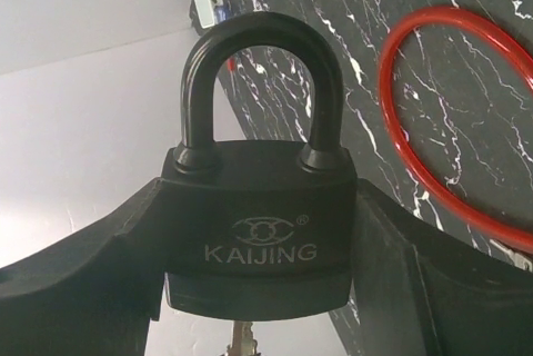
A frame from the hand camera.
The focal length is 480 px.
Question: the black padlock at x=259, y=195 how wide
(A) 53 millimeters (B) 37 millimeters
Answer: (A)

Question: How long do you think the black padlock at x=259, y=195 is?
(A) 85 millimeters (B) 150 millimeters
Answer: (A)

